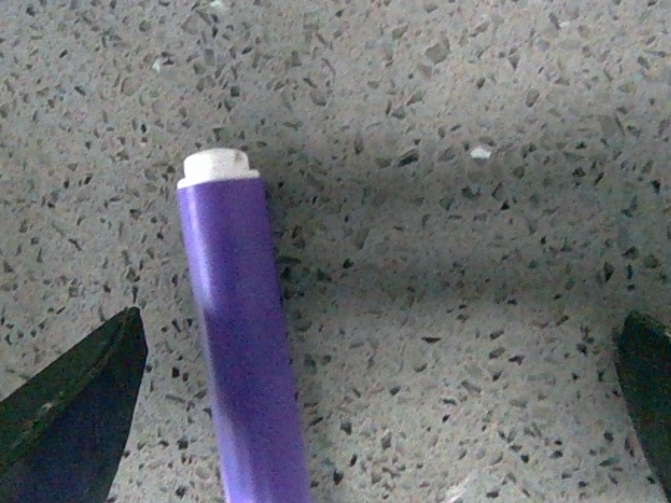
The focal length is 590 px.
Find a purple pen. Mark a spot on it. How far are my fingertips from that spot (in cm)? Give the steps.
Where the fingertips would meet: at (372, 334), depth ≈ 10.2 cm
Purple pen: at (221, 195), depth ≈ 9.7 cm
Forward = object depth − fingertip depth = 9.7 − 10.2 = -0.5 cm
Right of the fingertips ≈ -2.5 cm
Down from the fingertips ≈ -2.4 cm
Straight-line distance = √(forward² + right² + down²) = √((-0.5)² + (-2.5)² + (-2.4)²) = 3.5 cm
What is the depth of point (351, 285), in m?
0.11
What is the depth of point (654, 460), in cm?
9.4
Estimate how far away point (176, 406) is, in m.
0.11
